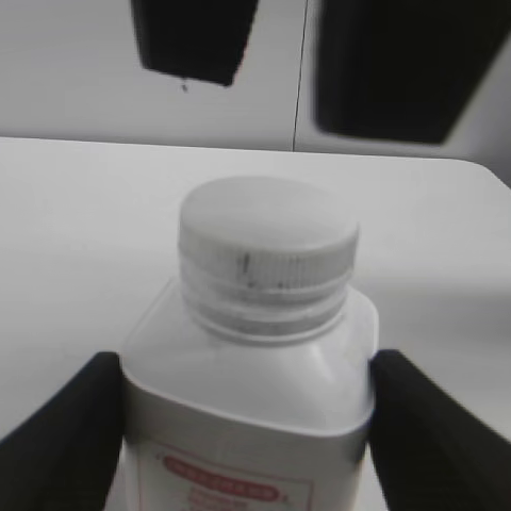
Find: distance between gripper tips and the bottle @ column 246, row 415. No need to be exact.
3 centimeters
